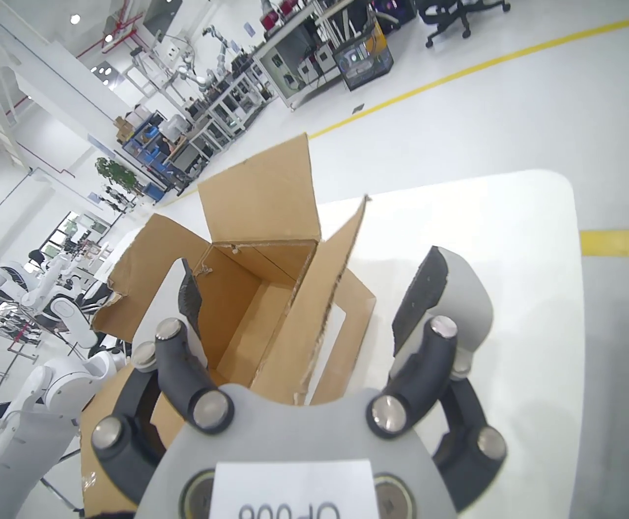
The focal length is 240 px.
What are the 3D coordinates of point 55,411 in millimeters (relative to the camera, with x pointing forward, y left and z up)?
(341, 386, -247)

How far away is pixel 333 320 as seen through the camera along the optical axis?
287 mm

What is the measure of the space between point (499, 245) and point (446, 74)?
207.4cm

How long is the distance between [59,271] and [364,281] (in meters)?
2.142

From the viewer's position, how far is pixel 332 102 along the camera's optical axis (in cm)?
271.7

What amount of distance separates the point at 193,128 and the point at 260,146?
2574mm

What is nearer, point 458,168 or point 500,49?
point 458,168

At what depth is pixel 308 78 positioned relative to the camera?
3.088 meters

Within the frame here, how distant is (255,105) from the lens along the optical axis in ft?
16.507

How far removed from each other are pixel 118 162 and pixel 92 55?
2670 millimetres

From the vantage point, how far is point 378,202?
48.0 centimetres

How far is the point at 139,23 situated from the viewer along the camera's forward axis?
5.093 meters

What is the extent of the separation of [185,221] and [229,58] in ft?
12.936

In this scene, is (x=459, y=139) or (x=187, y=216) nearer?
(x=459, y=139)

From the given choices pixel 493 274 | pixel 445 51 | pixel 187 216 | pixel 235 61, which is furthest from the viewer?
pixel 235 61

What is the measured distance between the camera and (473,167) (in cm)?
110.2

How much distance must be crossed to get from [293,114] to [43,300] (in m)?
3.485

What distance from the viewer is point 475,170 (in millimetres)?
1089

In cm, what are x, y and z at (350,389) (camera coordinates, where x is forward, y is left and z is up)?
(32.0, -6.6, -18.6)

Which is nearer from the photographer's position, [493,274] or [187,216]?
[493,274]

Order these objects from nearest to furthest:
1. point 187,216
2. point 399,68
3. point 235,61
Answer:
1. point 399,68
2. point 187,216
3. point 235,61

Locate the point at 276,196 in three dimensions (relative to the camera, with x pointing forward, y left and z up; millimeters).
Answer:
(301, 33, 73)

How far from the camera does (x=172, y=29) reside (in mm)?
4843
